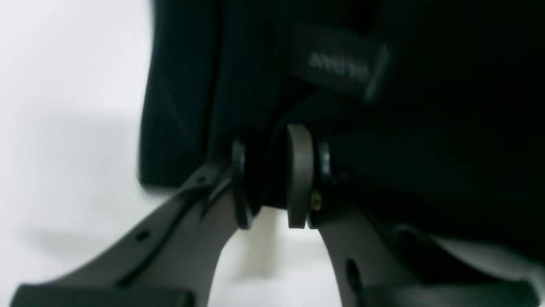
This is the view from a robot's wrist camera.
Camera distance of the spot at 126,200? No need to be exact. Tell me briefly. Around 6 inches.
Which is closer to the camera if you compare the spot at 84,238 and the spot at 423,119? Tell me briefly. That would be the spot at 423,119.
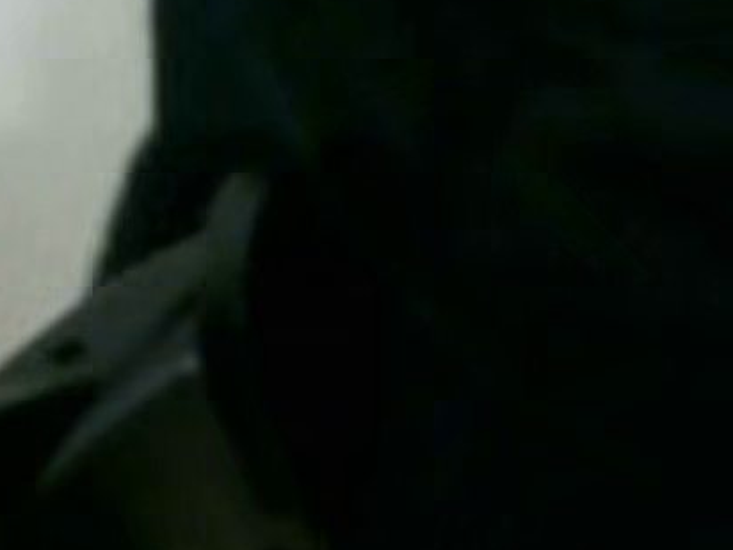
Camera distance of the spot at 84,4? No need to be exact. Tell me briefly. Around 7 inches.
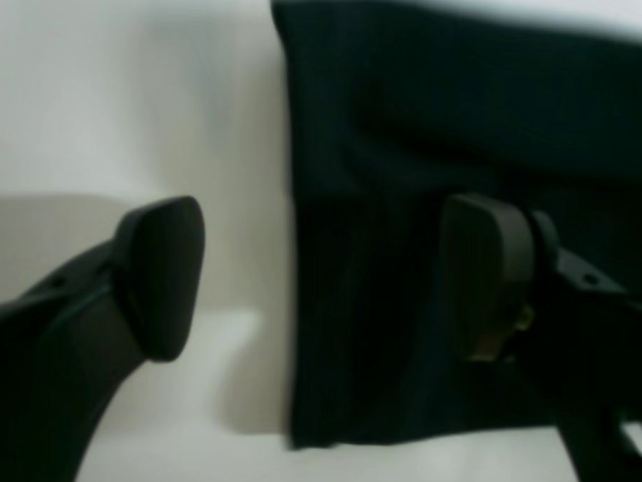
Camera distance of the spot at 635,97? No need to be exact. Tell me briefly. Around 6 inches.
